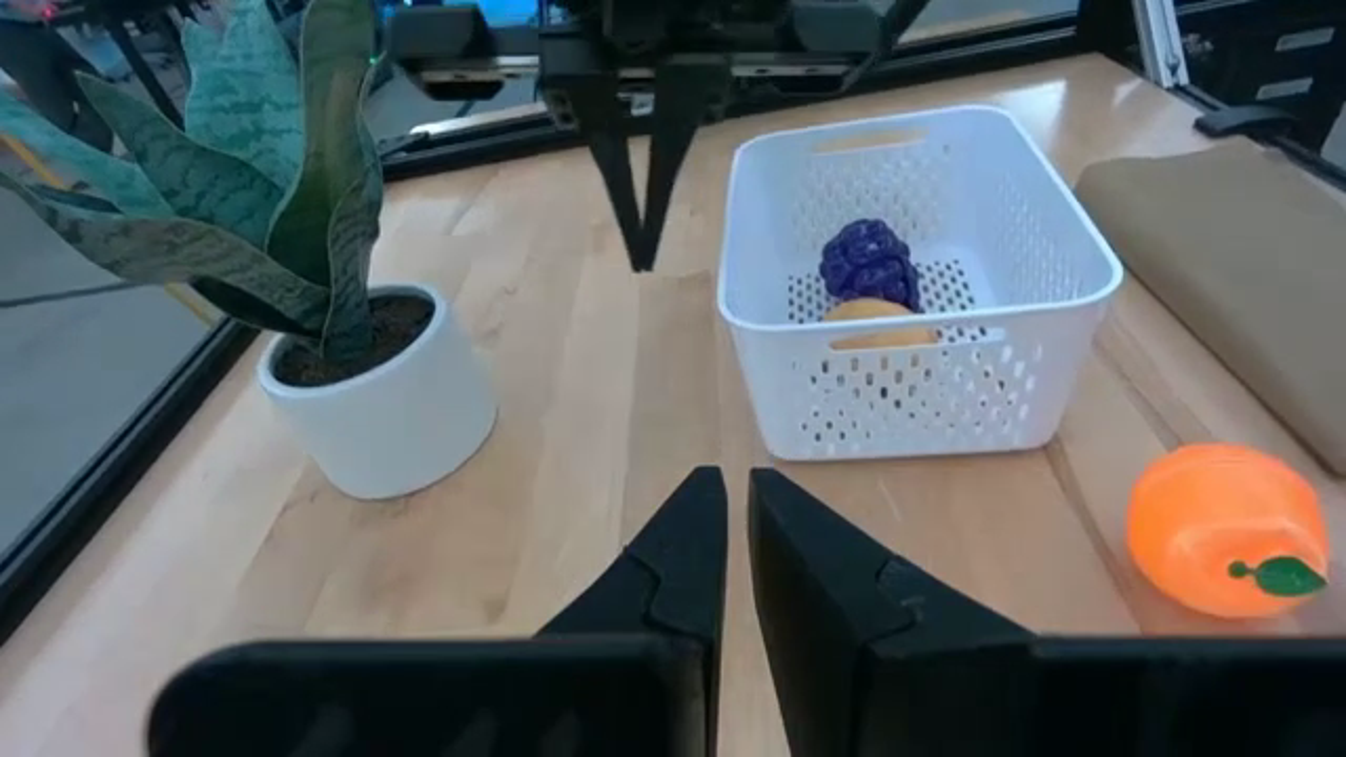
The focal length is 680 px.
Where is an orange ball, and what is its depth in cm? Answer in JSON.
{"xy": [1227, 528], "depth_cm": 20.7}
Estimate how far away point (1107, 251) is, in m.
0.262
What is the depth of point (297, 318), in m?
0.303
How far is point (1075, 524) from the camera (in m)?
0.265
